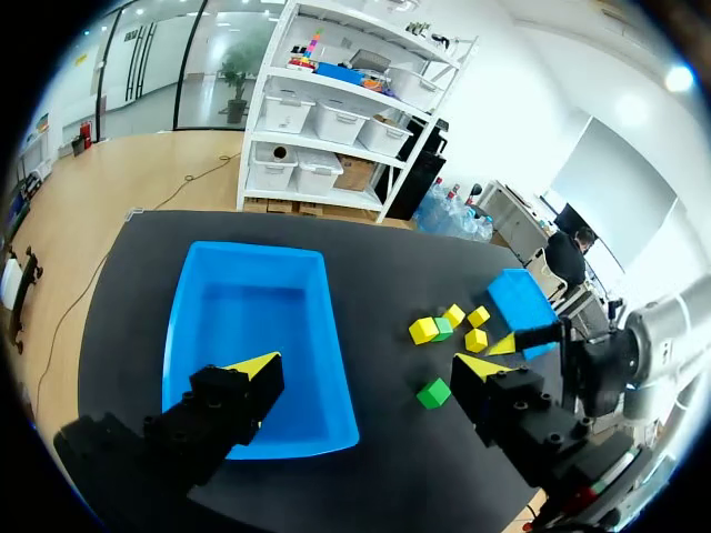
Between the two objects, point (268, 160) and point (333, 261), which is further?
point (268, 160)

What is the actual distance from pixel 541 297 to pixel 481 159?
2206 mm

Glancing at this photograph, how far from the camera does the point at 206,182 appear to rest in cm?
139.2

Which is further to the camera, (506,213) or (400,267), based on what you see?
(506,213)

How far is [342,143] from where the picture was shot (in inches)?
51.13

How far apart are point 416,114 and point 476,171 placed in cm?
135.4

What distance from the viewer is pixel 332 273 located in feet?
1.236

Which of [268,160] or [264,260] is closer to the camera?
[264,260]

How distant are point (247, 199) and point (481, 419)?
1.709 m

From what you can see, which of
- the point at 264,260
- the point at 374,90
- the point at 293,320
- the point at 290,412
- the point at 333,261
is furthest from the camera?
the point at 374,90

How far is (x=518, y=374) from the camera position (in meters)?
0.068

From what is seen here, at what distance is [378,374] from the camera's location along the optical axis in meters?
0.289

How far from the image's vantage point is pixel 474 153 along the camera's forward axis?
2.056 meters

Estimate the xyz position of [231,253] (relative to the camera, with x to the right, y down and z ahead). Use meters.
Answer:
(-0.163, -0.022, 0.249)

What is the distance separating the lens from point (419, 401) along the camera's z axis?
0.924ft

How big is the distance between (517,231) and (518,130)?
4.124 feet

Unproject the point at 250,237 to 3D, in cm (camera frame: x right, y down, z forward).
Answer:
(-19.4, -5.8, 35.6)

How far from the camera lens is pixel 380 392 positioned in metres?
0.273

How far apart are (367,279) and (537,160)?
3247 mm

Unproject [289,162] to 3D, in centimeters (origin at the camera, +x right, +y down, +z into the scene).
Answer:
(-47.5, -67.3, 128.1)

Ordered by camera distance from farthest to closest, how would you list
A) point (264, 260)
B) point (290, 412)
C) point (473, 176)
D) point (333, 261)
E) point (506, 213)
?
point (506, 213)
point (473, 176)
point (333, 261)
point (264, 260)
point (290, 412)

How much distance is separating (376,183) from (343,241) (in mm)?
1589

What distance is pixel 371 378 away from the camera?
0.282 m
